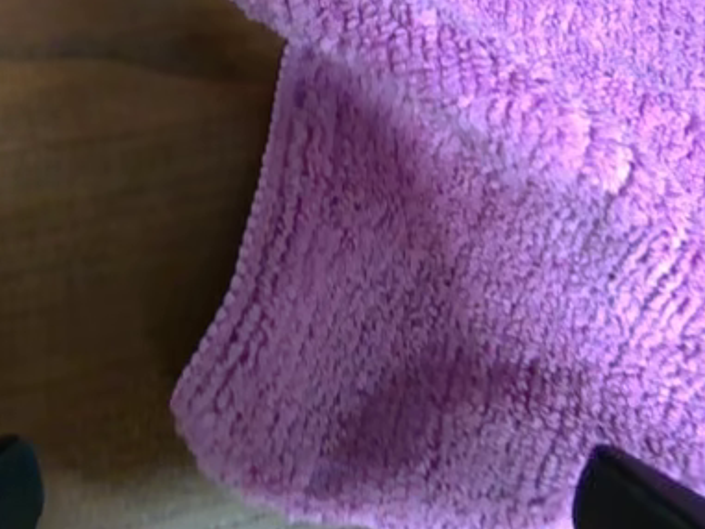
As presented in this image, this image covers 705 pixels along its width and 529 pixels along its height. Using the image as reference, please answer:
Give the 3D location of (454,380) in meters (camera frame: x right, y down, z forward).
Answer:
(0.019, 0.022, 0.119)

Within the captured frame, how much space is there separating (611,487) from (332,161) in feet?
0.235

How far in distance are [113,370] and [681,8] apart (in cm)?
15.9

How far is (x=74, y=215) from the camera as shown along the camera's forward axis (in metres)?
0.108

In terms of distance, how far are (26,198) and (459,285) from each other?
0.083m

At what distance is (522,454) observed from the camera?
11.8 centimetres

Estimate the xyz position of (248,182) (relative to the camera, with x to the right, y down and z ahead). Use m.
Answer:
(-0.021, -0.016, 0.119)

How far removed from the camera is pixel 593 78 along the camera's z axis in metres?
0.145

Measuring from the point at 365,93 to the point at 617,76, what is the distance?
0.071 metres

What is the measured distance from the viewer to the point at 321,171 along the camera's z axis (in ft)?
0.381

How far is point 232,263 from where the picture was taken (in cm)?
11.7

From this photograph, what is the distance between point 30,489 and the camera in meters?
0.091

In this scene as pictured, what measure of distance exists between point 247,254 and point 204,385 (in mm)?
25

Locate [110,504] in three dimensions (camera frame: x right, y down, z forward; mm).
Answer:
(-45, 44, 107)

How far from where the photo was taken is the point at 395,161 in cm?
11.8

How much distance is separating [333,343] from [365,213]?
26 mm

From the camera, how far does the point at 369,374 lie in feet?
0.384

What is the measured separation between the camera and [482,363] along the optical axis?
120 mm
